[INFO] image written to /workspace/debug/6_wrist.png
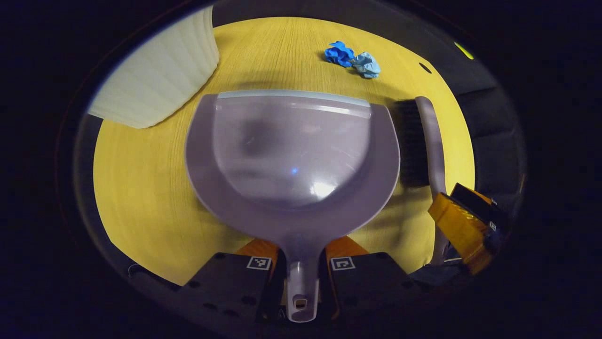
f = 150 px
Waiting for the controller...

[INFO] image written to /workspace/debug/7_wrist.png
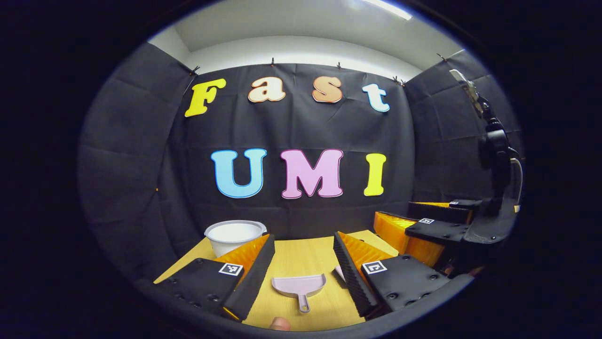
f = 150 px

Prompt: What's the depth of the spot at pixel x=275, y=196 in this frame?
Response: 0.651 m.

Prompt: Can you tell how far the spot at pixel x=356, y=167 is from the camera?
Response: 0.688 m.

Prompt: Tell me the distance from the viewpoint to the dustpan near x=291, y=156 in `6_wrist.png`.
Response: 0.161 m.

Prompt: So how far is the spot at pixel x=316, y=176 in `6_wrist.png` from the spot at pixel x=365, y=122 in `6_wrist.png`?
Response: 0.098 m.

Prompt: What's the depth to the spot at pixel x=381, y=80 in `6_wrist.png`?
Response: 0.206 m.

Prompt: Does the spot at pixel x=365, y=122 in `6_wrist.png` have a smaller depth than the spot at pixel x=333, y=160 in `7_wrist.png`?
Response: Yes.

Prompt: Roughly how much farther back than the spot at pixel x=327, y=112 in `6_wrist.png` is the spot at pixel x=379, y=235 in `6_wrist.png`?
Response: 0.044 m.

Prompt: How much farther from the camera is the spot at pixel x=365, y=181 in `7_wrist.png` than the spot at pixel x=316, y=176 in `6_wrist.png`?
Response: 0.530 m.

